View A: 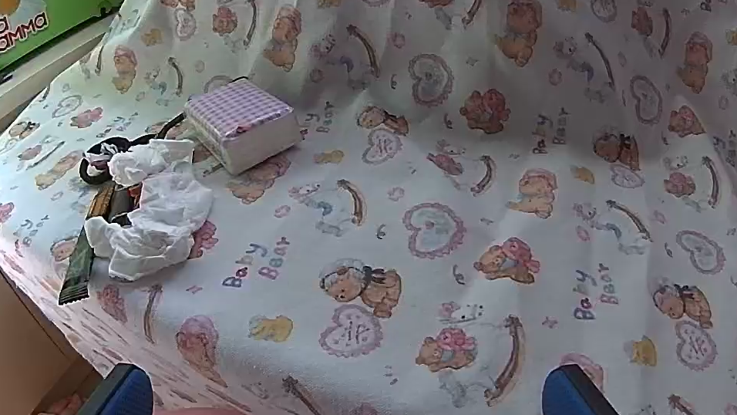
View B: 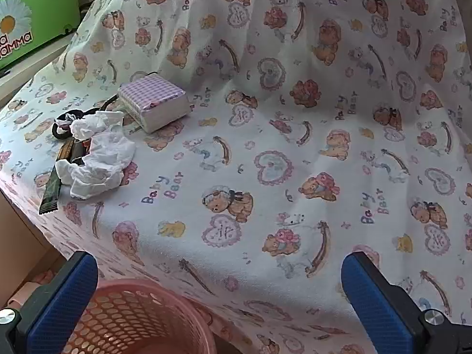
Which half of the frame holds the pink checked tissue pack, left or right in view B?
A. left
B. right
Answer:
A
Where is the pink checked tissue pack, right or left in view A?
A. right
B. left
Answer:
B
